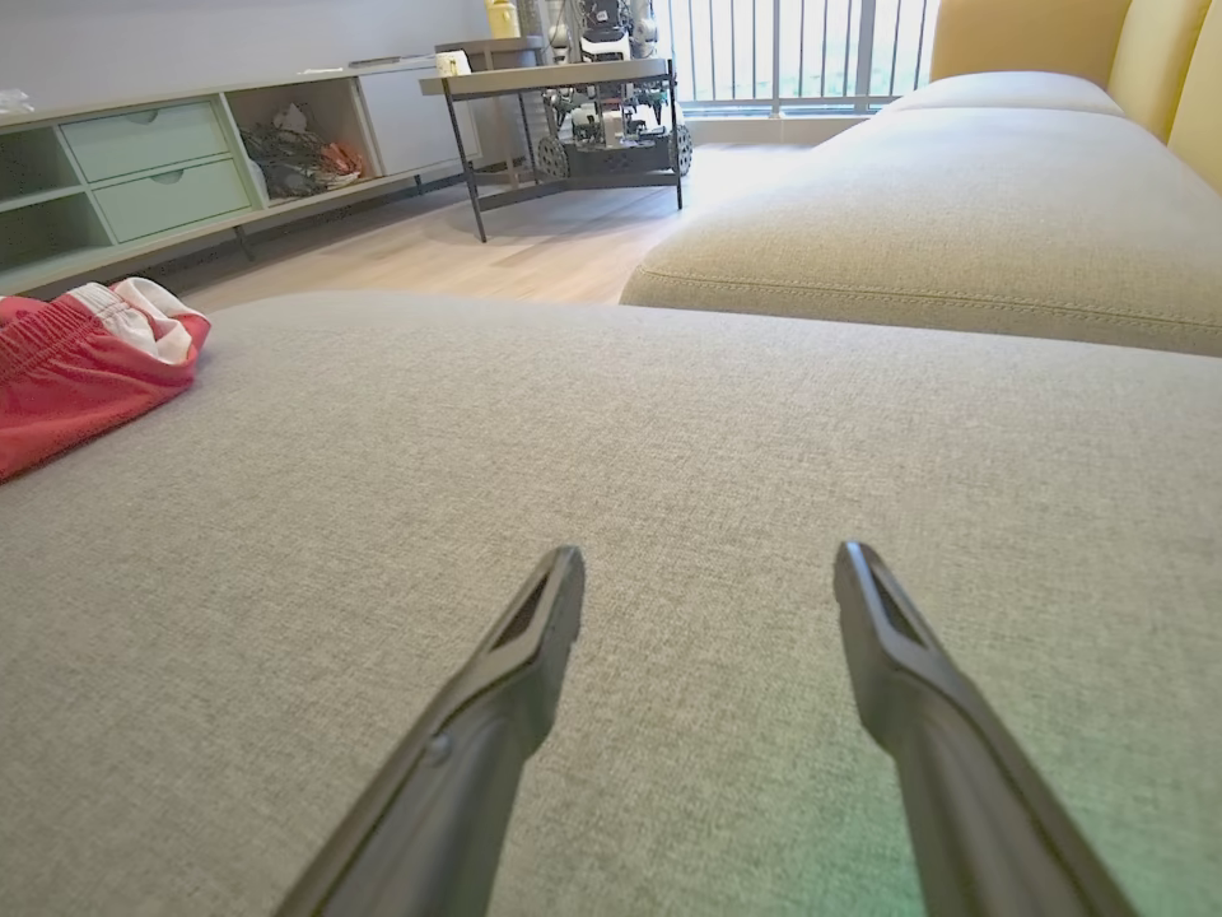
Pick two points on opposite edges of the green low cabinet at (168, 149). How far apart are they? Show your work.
True span ≈ 38.1 cm
Endpoints: (161, 98), (183, 242)
Span in the image = sqrt((183 - 161)^2 + (242 - 98)^2) = 146 px
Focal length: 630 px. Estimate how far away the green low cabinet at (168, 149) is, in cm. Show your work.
Distance = focal length * true span / span in the image = 630 * 38.1 / 146 = 164.4 cm
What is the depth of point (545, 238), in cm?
203.8
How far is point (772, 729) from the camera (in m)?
0.125
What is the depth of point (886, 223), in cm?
53.3
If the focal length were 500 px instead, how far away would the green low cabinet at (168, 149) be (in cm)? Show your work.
Distance = focal length * true span / span in the image = 500 * 38.1 / 146 = 130.5 cm
